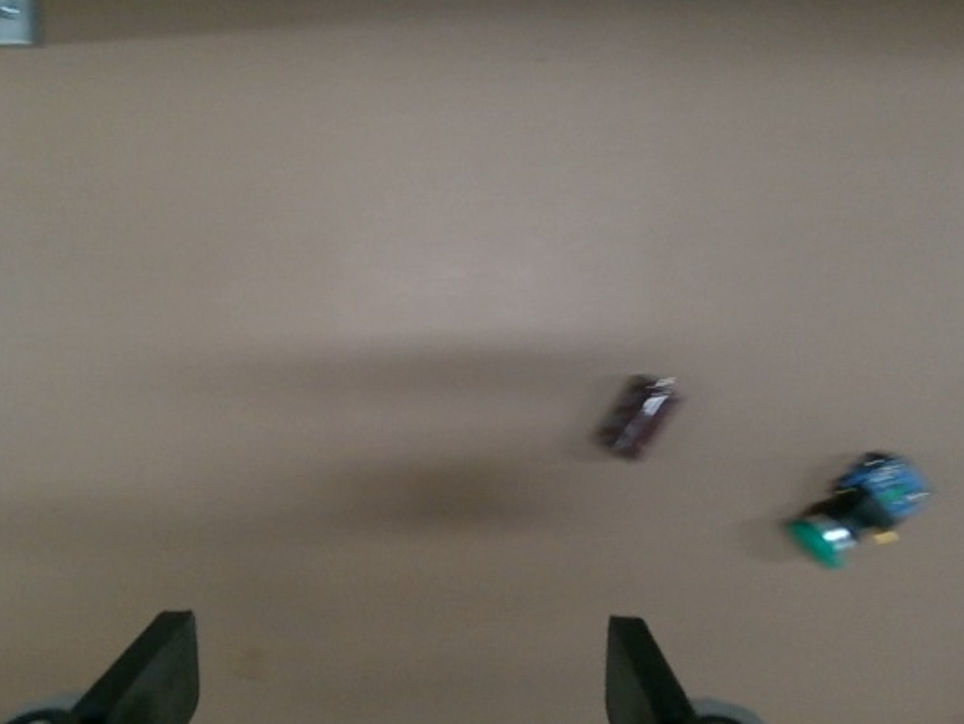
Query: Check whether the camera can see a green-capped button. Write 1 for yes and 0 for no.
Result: 1
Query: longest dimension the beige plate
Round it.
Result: not in view
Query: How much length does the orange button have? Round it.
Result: no orange button in view
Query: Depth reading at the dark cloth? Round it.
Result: not in the image
